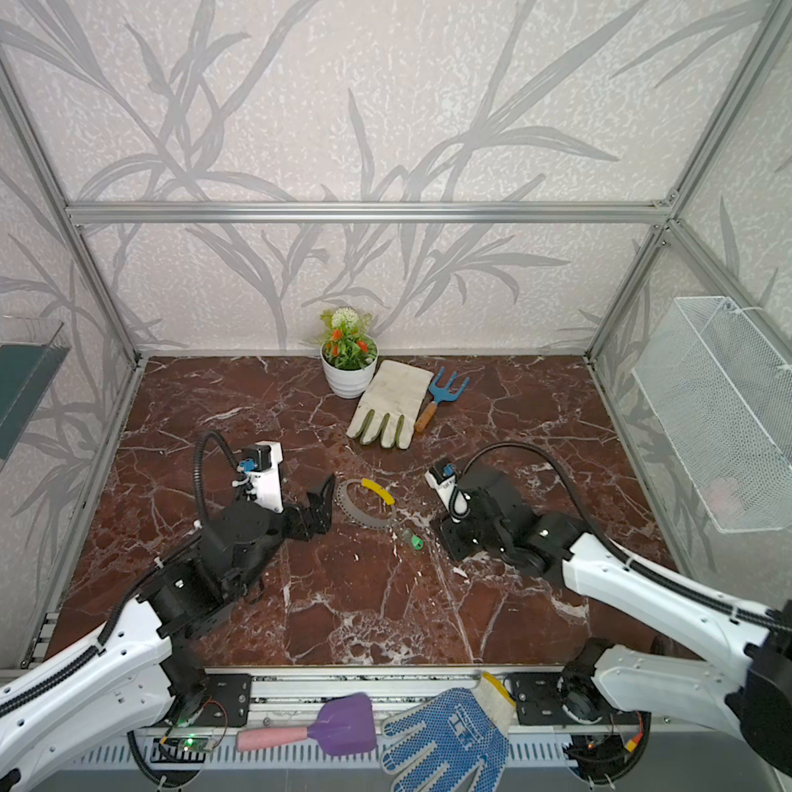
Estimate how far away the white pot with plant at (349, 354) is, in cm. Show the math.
Physical size ~ 20.9 cm
Edges: (349, 309), (349, 400)
Apparent size = 400 - 309 = 91 px
Focal length ~ 490 px
Depth = focal length * physical size / apparent size = 490 * 20.9 / 91 = 112.5 cm
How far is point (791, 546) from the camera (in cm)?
73.6
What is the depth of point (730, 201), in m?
0.857
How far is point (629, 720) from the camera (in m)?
0.728
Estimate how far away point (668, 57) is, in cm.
79.3
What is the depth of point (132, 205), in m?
0.963
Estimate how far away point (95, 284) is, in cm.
107.2
